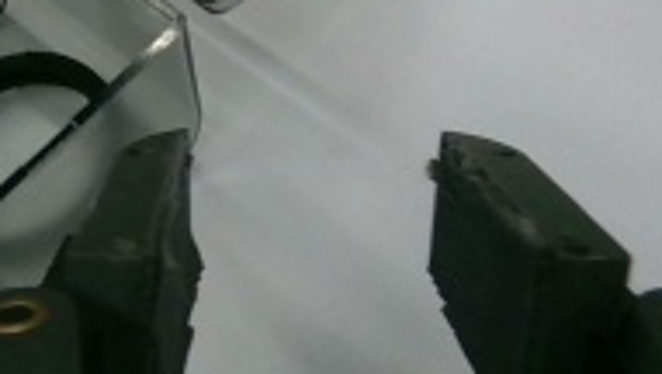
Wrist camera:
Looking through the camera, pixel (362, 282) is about 0.151 m away.
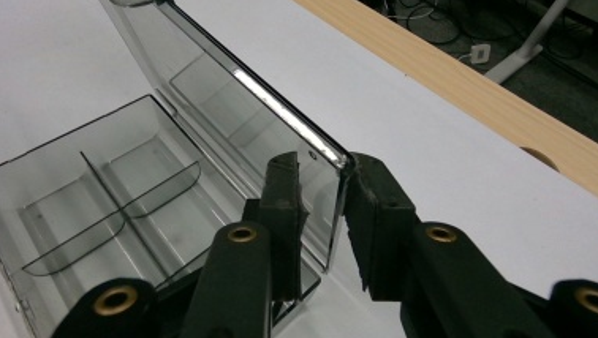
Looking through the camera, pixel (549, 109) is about 1.282 m away.
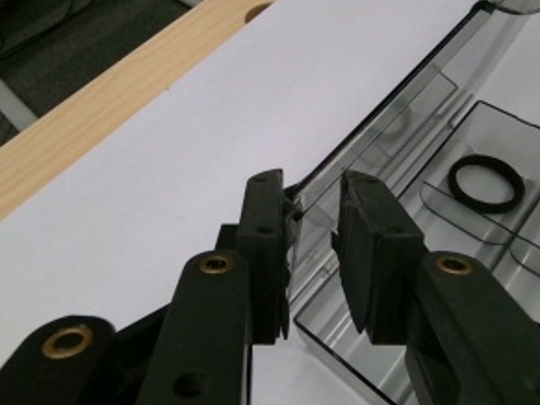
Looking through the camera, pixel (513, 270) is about 0.235 m away.
